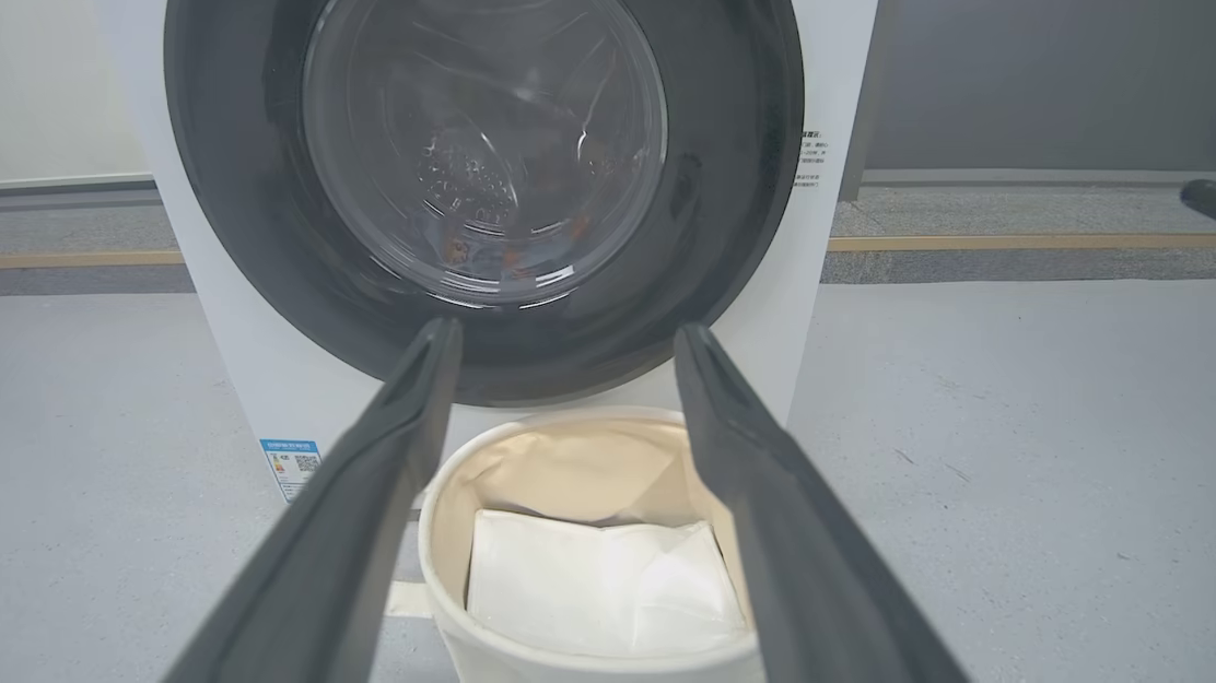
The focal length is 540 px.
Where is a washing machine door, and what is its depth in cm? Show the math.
Pixel: (217, 169)
Opposite edges: (179, 151), (797, 151)
Size in the image = 797 − 179 = 618 px
True size ≈ 47.7 cm
Distance from the camera = focal length × true size / size in the image = 540 × 47.7 / 618 = 41.7 cm
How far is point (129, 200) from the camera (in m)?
1.383
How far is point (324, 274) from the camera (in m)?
0.466
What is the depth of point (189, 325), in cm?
117.5
